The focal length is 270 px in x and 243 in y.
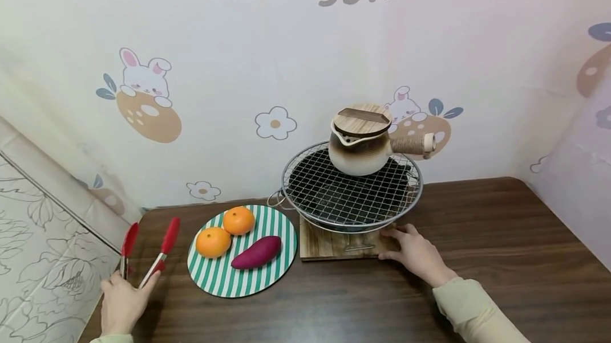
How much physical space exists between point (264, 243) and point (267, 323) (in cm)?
16.2

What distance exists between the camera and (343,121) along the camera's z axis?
467mm

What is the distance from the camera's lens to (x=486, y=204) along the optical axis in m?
0.625

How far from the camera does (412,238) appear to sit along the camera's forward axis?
49.1 cm

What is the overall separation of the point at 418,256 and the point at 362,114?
28.2cm

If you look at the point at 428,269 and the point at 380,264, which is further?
the point at 380,264

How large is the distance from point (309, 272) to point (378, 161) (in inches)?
11.36

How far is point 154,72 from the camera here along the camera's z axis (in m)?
0.443

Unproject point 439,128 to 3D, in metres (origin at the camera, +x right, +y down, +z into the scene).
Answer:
(0.284, -0.101, 0.579)

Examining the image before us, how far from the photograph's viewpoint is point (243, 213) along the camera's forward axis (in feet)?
2.043

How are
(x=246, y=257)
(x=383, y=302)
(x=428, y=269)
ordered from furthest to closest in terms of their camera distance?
(x=246, y=257) > (x=383, y=302) > (x=428, y=269)

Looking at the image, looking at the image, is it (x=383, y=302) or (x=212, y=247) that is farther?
(x=212, y=247)

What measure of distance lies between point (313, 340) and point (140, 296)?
320mm

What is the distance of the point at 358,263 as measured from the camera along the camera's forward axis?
556 mm

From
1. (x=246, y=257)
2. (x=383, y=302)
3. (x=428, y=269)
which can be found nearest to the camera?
(x=428, y=269)

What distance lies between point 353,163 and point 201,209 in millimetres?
434

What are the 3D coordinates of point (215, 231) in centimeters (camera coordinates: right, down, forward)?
(-20.0, 14.9, 58.1)

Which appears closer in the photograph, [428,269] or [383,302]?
[428,269]

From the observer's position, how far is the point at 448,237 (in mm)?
570

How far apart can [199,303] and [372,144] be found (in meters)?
0.479

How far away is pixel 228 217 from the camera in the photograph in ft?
2.010

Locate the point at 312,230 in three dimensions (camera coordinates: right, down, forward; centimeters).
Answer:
(1.7, 14.9, 59.8)

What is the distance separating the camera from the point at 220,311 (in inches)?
19.82
